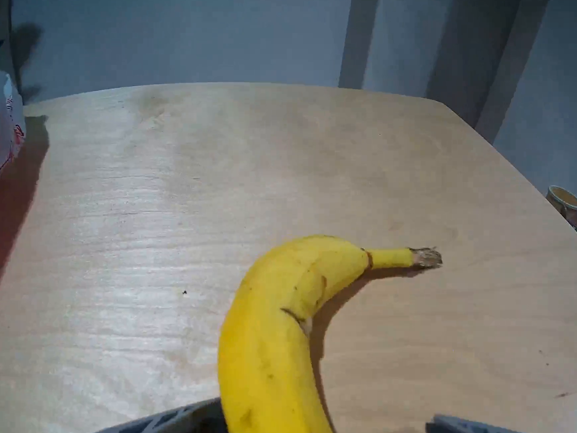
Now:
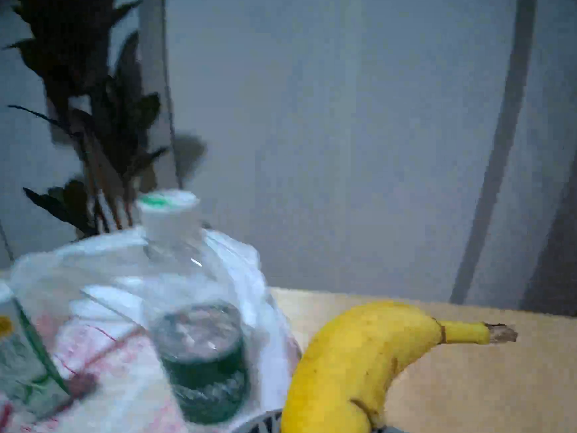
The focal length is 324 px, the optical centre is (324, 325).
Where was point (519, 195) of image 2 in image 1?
[394, 44]
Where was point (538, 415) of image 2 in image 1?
[320, 151]
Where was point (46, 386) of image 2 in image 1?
out of view
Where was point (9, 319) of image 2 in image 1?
out of view
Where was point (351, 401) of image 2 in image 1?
moved
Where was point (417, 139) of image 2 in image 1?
out of view
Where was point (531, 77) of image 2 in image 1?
out of view
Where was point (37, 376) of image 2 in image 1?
out of view
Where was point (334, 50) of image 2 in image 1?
out of view
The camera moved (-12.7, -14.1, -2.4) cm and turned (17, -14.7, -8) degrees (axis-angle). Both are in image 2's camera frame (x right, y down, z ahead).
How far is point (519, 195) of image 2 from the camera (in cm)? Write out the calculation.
Match in image 1: (394, 44)
Lens distortion: too large to triangulate
Estimated depth ≈ 136.1 cm
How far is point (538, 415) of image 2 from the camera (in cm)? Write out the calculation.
Match in image 1: (320, 151)
Lens distortion: too large to triangulate
Estimated depth ≈ 28.9 cm
